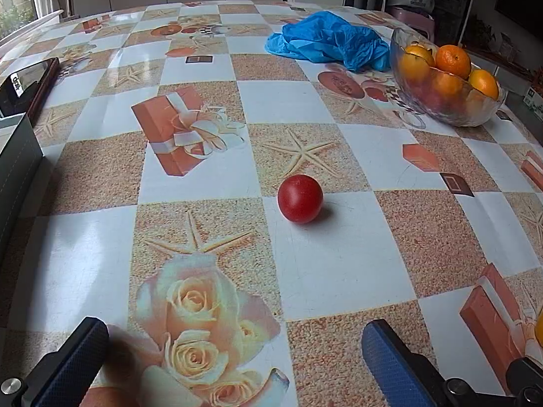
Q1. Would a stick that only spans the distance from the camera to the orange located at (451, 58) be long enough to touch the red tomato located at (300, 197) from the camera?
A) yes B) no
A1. A)

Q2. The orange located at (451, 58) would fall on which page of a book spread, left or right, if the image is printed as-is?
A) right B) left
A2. A)

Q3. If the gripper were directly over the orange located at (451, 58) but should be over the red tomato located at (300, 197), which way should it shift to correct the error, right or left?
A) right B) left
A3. B)

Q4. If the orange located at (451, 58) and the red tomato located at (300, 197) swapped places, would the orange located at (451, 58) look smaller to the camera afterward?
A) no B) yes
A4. A)

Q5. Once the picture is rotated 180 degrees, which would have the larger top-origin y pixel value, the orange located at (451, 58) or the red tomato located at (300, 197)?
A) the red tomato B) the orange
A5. B)

